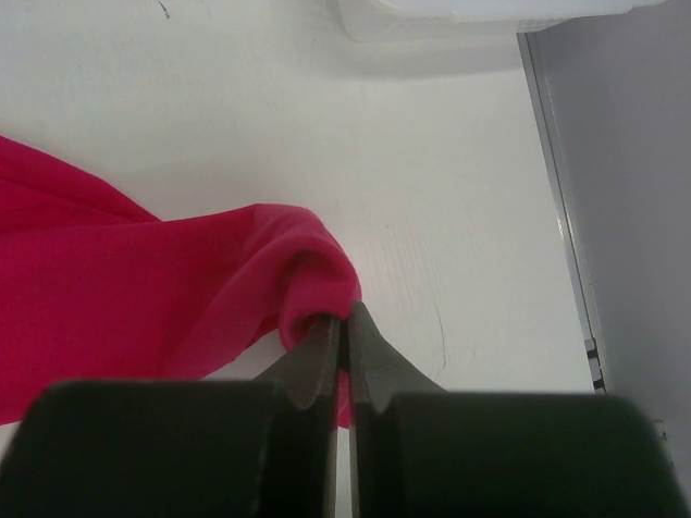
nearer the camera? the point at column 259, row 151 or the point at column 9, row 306 The point at column 9, row 306.
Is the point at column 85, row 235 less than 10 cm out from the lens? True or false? False.
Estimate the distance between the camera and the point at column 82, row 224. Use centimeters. 25.6 cm.
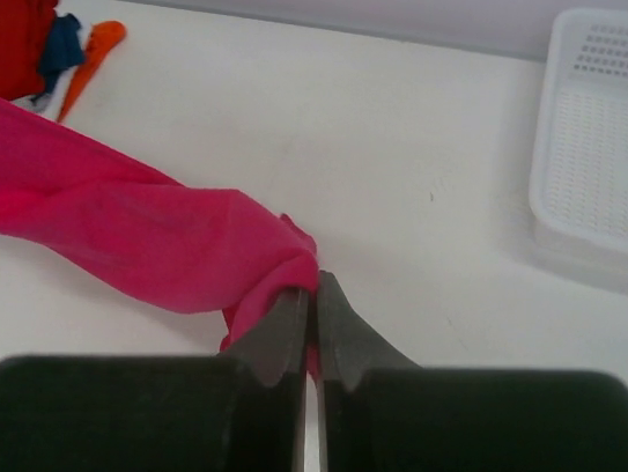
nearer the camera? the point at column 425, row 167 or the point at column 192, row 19 The point at column 425, row 167.
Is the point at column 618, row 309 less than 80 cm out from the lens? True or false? True.
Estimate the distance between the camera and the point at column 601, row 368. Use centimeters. 46.7 cm.
